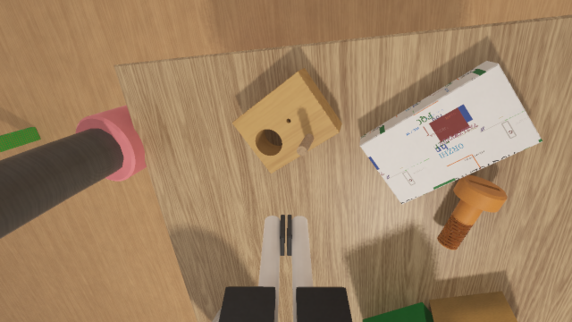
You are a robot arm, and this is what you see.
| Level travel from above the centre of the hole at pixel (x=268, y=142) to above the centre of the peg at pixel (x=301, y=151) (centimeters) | 4.2 centimeters |
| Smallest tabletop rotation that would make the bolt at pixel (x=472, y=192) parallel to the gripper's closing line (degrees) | 78° |
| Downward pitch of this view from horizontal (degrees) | 61° |
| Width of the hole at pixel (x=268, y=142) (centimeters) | 2.8 centimeters |
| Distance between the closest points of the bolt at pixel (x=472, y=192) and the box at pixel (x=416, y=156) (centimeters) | 0.6 centimeters |
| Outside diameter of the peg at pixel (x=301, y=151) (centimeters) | 0.9 centimeters |
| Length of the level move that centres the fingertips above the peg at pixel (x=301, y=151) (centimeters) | 1.4 centimeters |
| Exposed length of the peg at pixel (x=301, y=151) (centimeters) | 3.3 centimeters |
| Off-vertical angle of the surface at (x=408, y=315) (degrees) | 0° |
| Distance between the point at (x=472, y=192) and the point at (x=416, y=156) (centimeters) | 5.4 centimeters |
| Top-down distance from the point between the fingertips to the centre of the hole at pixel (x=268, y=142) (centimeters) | 5.5 centimeters |
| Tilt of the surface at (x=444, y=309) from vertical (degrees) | 0° |
